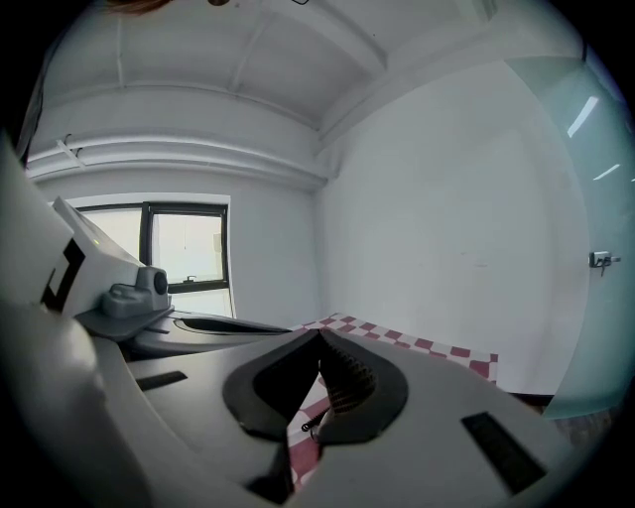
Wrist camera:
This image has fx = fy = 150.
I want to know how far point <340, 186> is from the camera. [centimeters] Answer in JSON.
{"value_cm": 153.4}
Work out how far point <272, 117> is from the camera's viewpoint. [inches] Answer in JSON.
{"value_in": 59.2}
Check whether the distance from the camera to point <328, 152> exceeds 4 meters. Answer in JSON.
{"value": false}
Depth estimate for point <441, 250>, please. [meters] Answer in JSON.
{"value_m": 0.847}
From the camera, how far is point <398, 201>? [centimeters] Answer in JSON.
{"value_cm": 106.5}
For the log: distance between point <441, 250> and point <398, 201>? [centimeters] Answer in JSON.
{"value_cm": 48.6}
